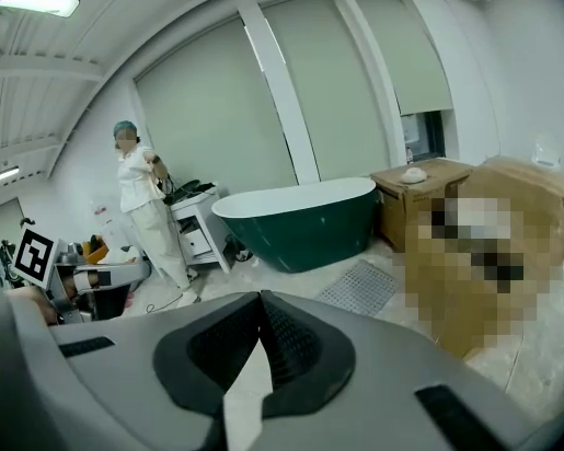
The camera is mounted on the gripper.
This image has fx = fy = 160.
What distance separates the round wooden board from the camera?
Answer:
not in view
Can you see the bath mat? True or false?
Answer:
true
